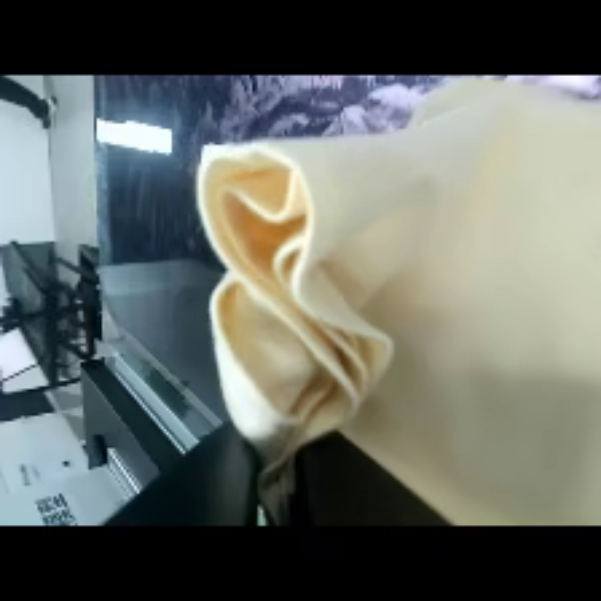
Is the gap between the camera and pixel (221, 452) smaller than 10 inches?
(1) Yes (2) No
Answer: 1
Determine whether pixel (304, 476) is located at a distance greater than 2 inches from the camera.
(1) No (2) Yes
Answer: 2
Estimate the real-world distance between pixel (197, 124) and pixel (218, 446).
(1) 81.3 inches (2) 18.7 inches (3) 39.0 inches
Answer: 2
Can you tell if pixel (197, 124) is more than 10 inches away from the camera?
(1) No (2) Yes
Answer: 2
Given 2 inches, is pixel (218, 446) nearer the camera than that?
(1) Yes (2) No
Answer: 2
